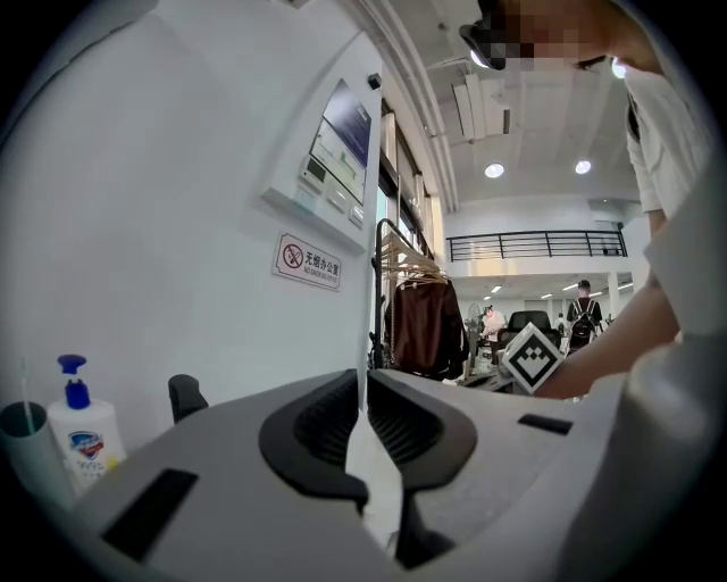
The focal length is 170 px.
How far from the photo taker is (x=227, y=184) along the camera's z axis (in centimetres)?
27.5

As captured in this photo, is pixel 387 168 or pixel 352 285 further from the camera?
pixel 387 168

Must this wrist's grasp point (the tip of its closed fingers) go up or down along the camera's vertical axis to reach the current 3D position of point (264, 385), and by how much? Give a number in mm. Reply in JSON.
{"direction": "down", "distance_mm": 180}

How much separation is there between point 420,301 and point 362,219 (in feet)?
2.677

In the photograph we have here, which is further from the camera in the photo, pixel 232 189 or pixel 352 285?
pixel 352 285

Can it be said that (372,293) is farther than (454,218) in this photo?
No

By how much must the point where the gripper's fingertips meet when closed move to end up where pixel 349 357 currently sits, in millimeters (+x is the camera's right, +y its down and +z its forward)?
(-54, 217, 506)

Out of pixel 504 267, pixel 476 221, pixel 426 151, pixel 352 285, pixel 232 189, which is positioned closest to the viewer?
pixel 232 189

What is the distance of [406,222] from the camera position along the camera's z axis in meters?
2.373

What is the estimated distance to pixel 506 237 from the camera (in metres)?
4.217

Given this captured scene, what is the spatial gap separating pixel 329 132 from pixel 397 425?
30.01 inches

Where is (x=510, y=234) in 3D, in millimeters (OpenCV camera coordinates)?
(4562, -1579, 4125)

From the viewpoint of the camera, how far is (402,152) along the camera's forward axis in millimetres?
3057

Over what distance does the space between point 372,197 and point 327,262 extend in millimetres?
418

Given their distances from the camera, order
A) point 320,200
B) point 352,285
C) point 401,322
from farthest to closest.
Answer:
point 401,322, point 352,285, point 320,200

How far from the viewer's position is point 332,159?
1.640 feet

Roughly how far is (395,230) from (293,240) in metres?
0.614

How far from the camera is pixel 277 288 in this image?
395 millimetres

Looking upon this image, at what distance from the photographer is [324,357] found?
0.508 meters

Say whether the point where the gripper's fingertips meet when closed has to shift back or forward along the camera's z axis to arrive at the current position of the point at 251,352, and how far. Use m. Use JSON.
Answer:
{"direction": "forward", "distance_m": 0.213}

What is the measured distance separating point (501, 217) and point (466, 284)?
2500 mm

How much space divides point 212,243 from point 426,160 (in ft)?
15.458

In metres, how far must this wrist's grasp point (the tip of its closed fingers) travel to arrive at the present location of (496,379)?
0.235

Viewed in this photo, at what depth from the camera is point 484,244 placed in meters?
4.573

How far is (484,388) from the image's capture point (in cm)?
20.4

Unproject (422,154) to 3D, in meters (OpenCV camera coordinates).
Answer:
(1.409, -3.083, 3.265)

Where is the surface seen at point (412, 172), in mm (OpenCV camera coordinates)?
(1281, -2844, 3692)
